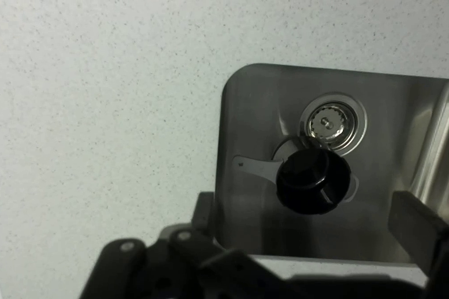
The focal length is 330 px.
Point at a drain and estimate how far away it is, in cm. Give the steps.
Position in the image: (334, 116)
Edge pixels: (307, 106), (362, 135)
Size in pixels = sqrt((362 - 307)**2 + (135 - 106)**2) = 62 px
Physical size ~ 11.1 cm
Depth = focal length * physical size / size in pixels = 330 * 11.1 / 62 = 59.1 cm
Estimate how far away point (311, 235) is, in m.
0.607
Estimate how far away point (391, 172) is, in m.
0.579
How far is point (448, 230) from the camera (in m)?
0.124
